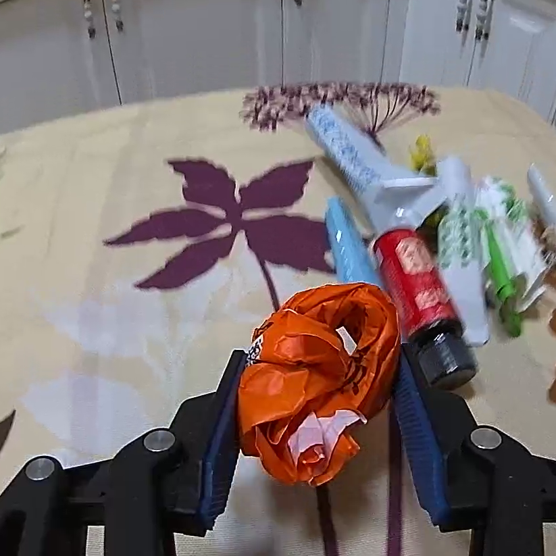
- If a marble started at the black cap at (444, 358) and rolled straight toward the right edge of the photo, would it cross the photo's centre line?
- No.
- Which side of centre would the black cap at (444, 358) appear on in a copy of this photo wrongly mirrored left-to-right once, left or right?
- Left.
